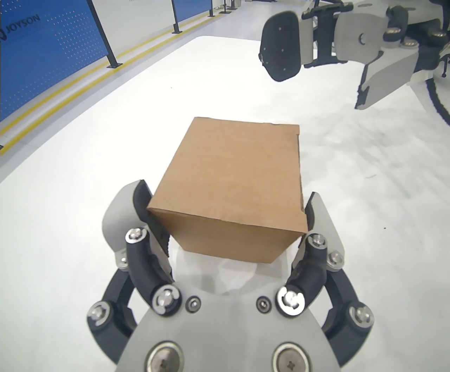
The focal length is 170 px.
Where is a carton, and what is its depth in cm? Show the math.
Location: (231, 183)
Opposite edges: (159, 184), (302, 195)
Apparent size = √((302 − 159)² + (195 − 184)²) = 143 px
Real size ≈ 7.6 cm
Depth = focal length × real size ÷ apparent size = 170 × 7.6 ÷ 143 = 9.0 cm
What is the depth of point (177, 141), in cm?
23.3
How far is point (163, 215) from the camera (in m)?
0.086
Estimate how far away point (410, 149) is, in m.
0.227
